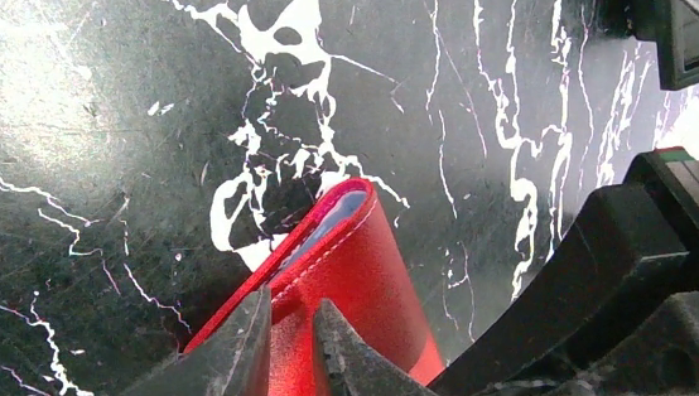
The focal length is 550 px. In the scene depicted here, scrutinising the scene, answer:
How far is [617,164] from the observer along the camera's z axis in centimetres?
39.0

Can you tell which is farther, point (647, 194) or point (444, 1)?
point (444, 1)

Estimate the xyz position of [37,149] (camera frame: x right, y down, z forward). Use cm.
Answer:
(-6.3, -1.0, 10.5)

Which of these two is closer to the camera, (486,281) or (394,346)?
(394,346)

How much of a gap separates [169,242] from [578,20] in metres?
0.232

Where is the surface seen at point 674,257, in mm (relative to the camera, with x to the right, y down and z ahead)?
(61, 12, 109)

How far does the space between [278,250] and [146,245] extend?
0.043 metres

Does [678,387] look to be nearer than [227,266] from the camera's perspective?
Yes

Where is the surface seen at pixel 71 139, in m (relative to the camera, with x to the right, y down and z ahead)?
(-0.058, -0.012, 0.109)

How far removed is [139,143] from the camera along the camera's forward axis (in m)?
0.121

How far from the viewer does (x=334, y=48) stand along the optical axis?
0.160 meters

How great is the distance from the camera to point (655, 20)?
291mm

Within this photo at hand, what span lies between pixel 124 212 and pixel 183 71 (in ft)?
0.117

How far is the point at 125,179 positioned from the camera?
0.121 m

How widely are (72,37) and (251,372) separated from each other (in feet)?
0.252

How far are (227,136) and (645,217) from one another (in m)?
0.096

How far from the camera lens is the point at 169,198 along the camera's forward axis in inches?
5.15

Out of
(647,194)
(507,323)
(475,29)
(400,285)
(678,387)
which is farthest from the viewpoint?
(475,29)

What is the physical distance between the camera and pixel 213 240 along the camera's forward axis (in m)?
0.144

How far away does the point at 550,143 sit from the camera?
0.295 meters

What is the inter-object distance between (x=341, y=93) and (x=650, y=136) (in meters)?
0.350

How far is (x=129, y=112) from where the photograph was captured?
0.118m

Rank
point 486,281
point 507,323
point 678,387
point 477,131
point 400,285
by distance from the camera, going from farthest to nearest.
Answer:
point 486,281 → point 477,131 → point 400,285 → point 507,323 → point 678,387
